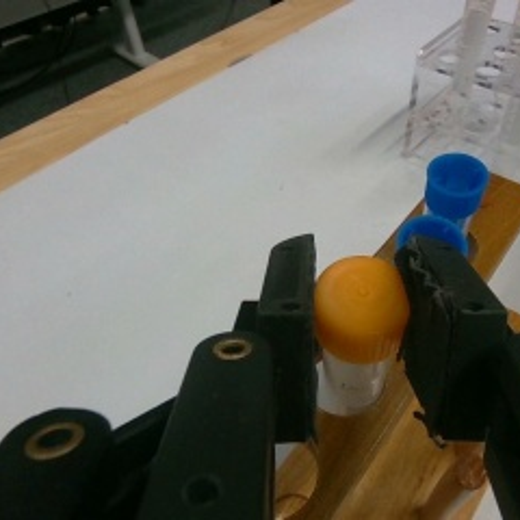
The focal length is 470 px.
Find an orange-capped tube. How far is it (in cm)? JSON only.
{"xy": [358, 295], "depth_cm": 8.4}
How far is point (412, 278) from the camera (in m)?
0.09
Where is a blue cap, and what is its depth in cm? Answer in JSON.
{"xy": [458, 172], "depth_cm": 13.0}
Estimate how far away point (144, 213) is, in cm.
29.7
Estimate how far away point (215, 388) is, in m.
0.06
